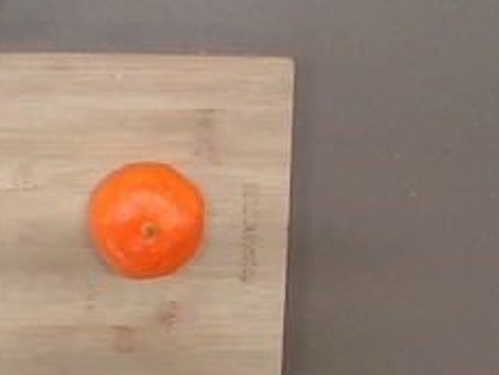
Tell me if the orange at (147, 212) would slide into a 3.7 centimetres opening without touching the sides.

No

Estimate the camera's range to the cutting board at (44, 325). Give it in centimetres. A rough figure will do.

58 centimetres

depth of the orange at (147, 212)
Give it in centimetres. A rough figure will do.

51 centimetres

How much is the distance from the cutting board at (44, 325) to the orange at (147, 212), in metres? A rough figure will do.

0.13 metres

